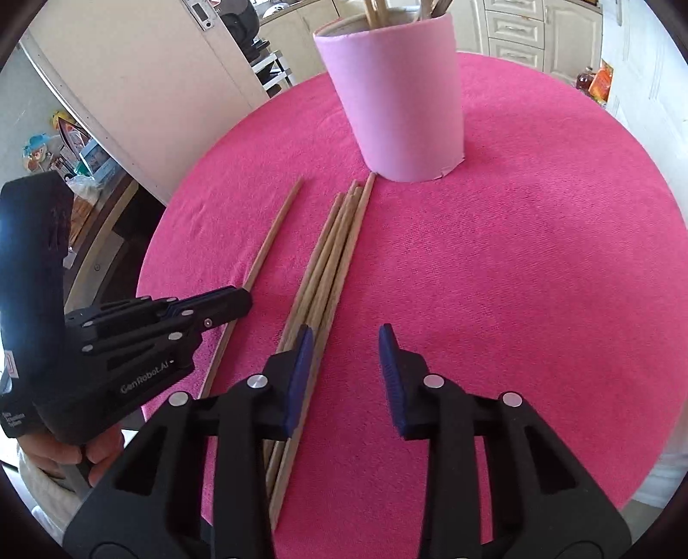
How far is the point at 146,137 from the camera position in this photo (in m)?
0.29

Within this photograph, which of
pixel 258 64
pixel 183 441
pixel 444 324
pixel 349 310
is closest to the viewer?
pixel 183 441

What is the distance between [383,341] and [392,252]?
0.203 ft

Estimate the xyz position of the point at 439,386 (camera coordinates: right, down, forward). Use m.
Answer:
(0.030, 0.039, 0.075)

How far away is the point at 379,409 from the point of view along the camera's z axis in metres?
0.12

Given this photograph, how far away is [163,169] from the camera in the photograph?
0.34m

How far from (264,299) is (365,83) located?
14.5cm

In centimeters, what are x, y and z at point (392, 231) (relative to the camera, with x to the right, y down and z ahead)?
(2.9, -2.0, 16.3)

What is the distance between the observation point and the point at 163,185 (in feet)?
1.17

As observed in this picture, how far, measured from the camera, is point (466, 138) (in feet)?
0.59

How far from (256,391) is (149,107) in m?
0.44

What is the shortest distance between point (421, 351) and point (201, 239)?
0.21 m

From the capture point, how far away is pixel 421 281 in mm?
142

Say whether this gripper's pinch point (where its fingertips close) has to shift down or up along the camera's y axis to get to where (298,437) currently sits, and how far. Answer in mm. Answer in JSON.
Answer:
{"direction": "down", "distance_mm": 57}

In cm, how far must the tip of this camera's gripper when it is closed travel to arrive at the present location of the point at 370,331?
1.5

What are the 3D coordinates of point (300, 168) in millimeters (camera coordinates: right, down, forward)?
(-40, -86, 223)

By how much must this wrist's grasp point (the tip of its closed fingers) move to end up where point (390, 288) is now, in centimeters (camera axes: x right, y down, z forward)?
(2.4, -2.3, 1.7)

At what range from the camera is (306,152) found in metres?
0.23

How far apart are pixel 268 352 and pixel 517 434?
13.8cm

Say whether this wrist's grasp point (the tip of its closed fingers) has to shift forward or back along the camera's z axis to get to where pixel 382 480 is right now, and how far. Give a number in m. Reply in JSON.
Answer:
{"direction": "back", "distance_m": 0.031}

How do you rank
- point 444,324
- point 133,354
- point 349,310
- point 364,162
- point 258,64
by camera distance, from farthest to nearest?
1. point 258,64
2. point 364,162
3. point 349,310
4. point 444,324
5. point 133,354

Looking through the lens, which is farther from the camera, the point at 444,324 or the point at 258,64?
the point at 258,64

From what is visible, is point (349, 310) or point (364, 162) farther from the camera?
point (364, 162)

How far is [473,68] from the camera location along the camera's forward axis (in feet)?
0.75

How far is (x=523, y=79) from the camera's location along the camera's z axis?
19.7cm

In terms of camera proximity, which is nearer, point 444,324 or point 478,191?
point 444,324

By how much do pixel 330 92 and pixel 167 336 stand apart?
0.32m
